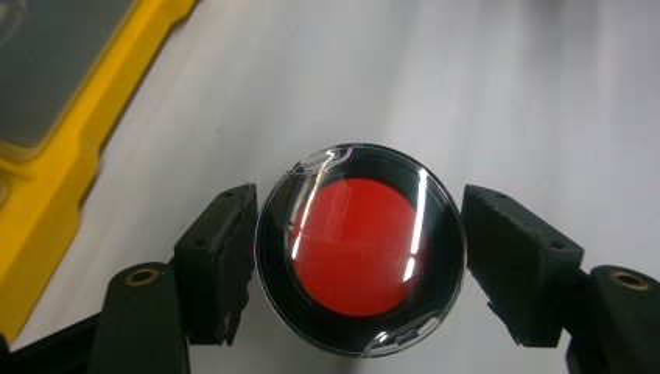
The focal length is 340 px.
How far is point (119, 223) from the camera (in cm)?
15.4
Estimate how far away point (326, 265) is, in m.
0.08
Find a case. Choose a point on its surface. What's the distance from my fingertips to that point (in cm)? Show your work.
Where the fingertips would meet: pixel (358, 209), depth ≈ 11.4 cm
Case: pixel (360, 250), depth ≈ 8.3 cm
Ahead = object depth - fingertip depth = 8.3 - 11.4 = -3.1 cm
Right of the fingertips ≈ -0.2 cm
Down from the fingertips ≈ 0.8 cm
Distance = √(ahead² + right² + down²) = √((-3.1)² + (-0.2)² + 0.8²) = 3.2 cm
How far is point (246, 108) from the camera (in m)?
0.18
